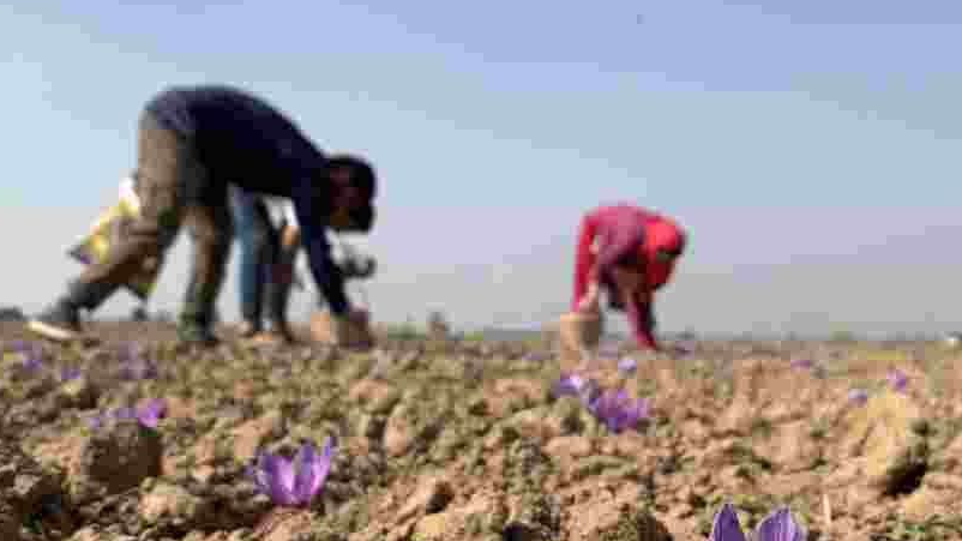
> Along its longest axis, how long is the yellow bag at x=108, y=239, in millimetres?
about 486 millimetres
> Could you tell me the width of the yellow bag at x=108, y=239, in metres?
about 0.328 metres
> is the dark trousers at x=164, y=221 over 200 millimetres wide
yes
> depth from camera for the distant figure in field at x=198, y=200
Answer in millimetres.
about 3894 millimetres
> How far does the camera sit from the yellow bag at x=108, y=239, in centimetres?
about 418.0 centimetres
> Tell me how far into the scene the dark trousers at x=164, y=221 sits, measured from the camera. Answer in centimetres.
about 378.0 centimetres
